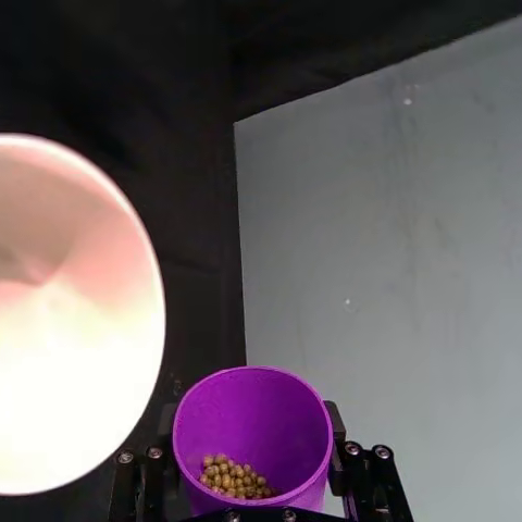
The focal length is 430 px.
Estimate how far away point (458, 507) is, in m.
0.581
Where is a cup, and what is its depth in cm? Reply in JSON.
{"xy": [19, 301], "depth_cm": 22.3}
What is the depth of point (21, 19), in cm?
27.3
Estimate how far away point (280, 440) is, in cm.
16.3
